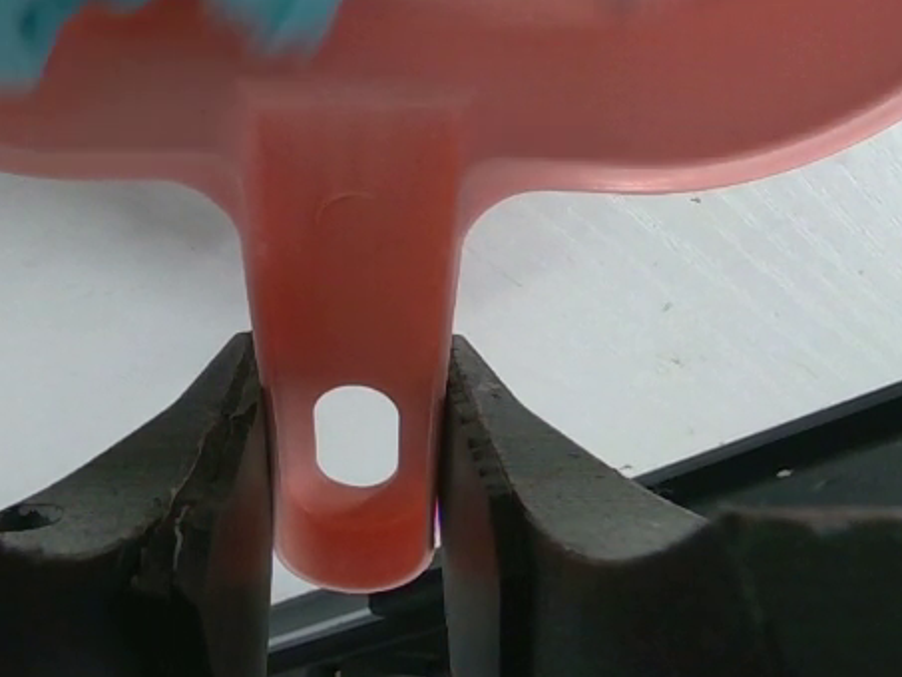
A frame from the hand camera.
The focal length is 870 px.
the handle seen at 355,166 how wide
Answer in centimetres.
2.6 cm
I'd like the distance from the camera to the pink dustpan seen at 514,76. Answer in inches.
4.4 in
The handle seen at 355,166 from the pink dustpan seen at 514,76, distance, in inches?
1.0 in
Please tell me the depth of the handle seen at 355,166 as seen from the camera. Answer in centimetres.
10.6 cm
